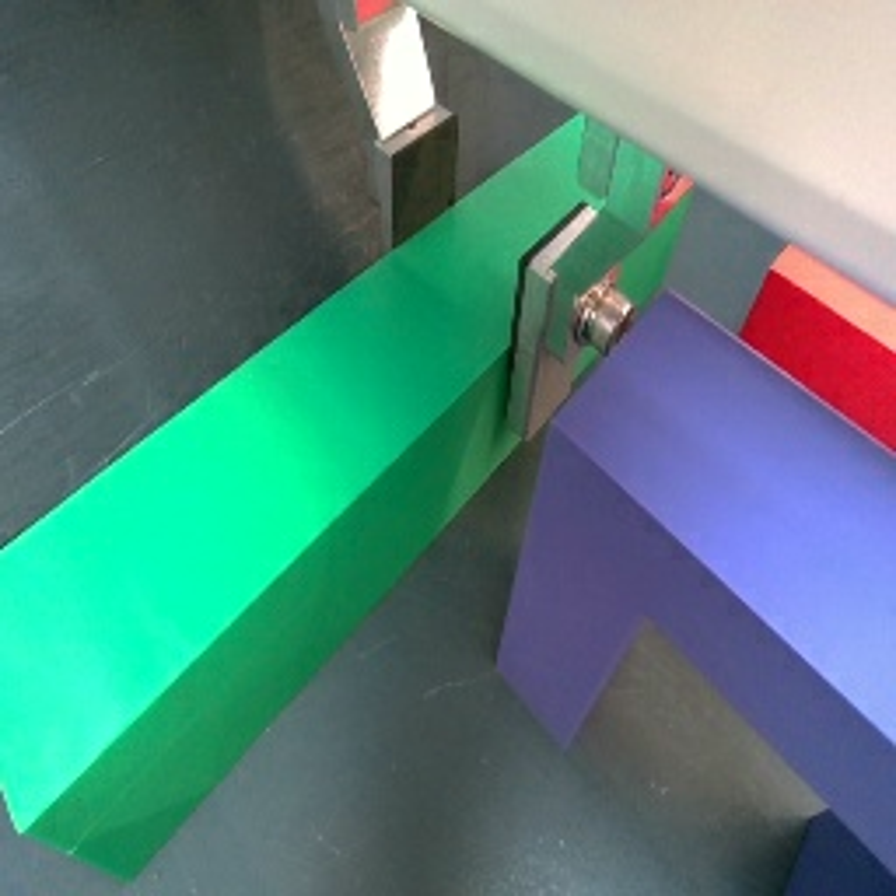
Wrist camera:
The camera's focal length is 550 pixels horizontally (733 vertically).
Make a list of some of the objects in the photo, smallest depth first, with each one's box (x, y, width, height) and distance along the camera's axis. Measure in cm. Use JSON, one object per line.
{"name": "purple arch block", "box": [500, 294, 396, 578], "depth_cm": 6.8}
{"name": "red block", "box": [742, 248, 154, 200], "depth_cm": 15.0}

